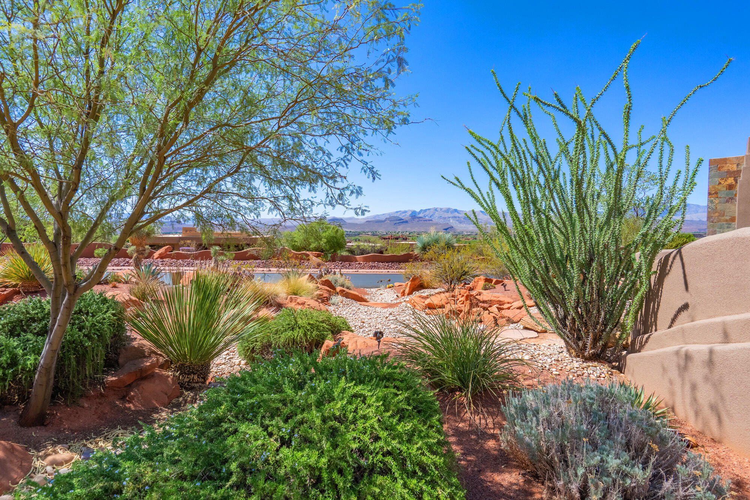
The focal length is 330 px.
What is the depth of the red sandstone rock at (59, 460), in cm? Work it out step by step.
Endpoints: (42, 460), (74, 458)
True size ≈ 19.9 cm
Size in pixels = √((74 − 42)² + (460 − 458)²) = 32 px
Depth = focal length × true size / size in pixels = 330 × 19.9 / 32 = 205.2 cm
